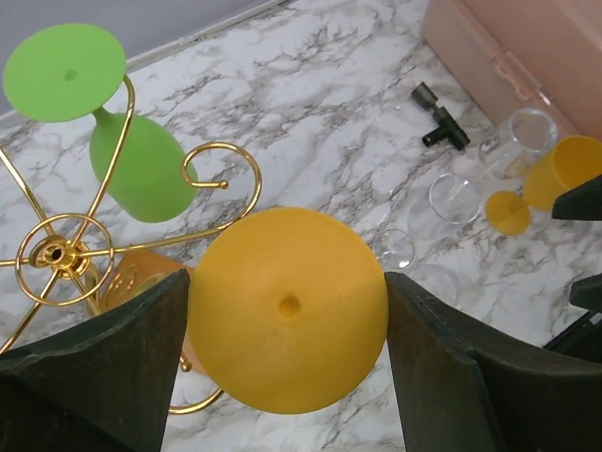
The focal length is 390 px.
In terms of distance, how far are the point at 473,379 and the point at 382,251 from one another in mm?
519

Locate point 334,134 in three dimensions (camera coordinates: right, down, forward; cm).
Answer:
(5.5, -14.7, 63.4)

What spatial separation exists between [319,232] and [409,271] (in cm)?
46.1

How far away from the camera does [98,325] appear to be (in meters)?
0.094

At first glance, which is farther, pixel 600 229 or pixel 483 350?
pixel 600 229

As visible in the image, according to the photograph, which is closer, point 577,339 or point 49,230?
point 49,230

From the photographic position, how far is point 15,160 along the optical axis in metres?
0.588

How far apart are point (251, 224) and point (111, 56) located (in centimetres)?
18.2

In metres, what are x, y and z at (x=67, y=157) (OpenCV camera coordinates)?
(-0.355, -0.103, 0.594)

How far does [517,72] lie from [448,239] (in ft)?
0.842

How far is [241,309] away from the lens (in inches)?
5.58

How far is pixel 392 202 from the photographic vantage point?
0.605m

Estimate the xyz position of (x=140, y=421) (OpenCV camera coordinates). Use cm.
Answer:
(-4.1, 5.0, 9.9)

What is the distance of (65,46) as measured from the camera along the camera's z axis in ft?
0.837

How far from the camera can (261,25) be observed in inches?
27.24

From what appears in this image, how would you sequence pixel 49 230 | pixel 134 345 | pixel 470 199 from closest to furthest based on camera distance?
1. pixel 134 345
2. pixel 49 230
3. pixel 470 199

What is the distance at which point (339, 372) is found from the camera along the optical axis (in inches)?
5.29

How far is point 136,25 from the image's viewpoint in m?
0.616

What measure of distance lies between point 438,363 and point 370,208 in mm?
520

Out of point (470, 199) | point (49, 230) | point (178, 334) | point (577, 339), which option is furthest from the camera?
point (577, 339)

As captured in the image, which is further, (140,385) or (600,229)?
(600,229)

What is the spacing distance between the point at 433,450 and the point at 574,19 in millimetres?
576

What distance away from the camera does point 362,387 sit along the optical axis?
1.710 ft
